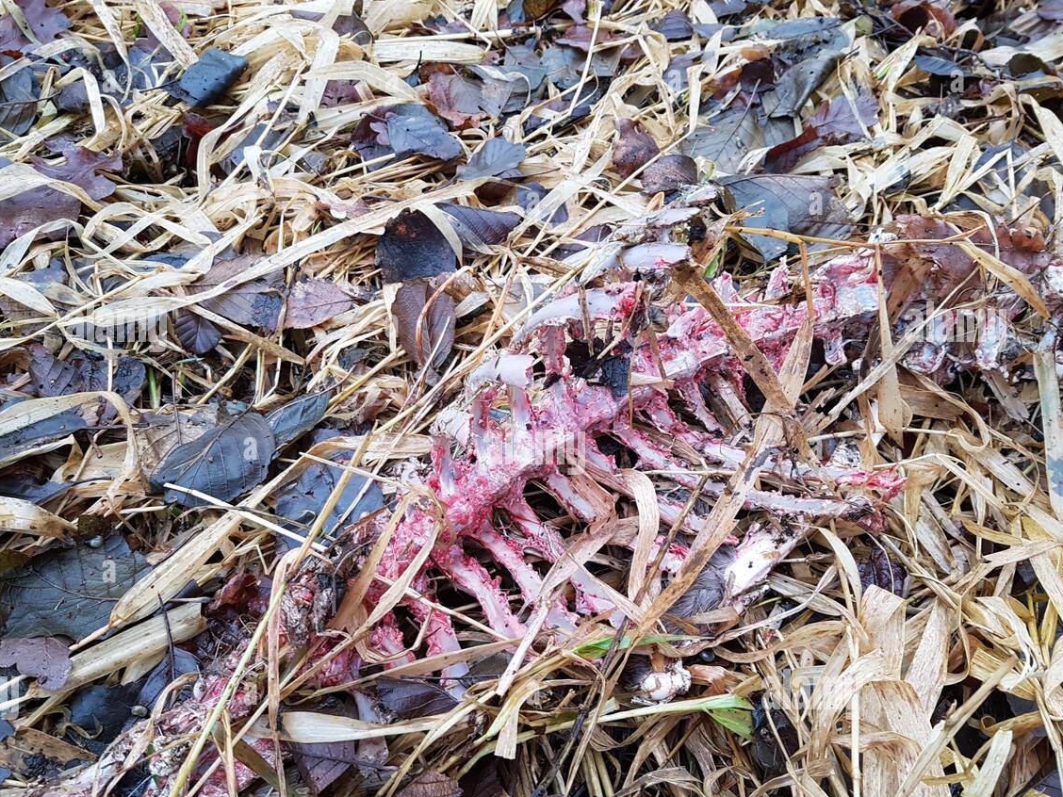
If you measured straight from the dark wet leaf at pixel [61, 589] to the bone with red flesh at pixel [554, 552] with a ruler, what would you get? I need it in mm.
224 millimeters
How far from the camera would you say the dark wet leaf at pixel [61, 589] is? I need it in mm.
452 millimeters
